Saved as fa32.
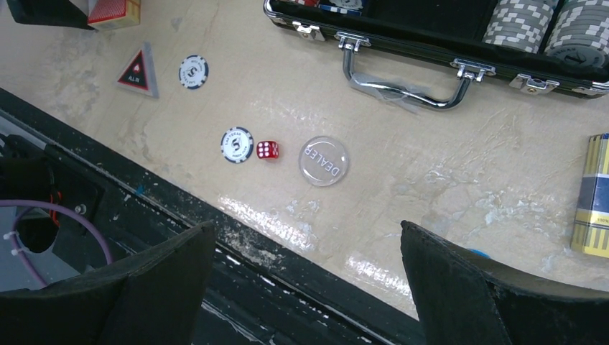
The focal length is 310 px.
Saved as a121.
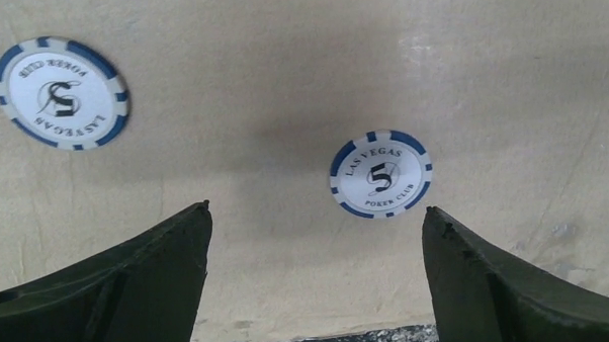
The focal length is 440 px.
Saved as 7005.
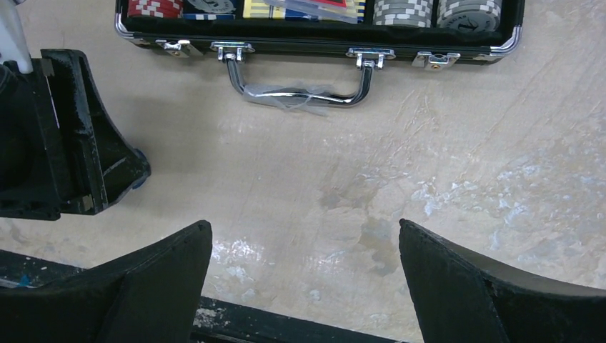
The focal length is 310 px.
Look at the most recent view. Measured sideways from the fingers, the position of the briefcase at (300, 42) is 4 mm to the left.
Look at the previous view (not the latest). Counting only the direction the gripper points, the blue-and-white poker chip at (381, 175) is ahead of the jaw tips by 24 mm.
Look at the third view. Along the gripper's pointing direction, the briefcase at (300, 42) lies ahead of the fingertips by 139 mm.
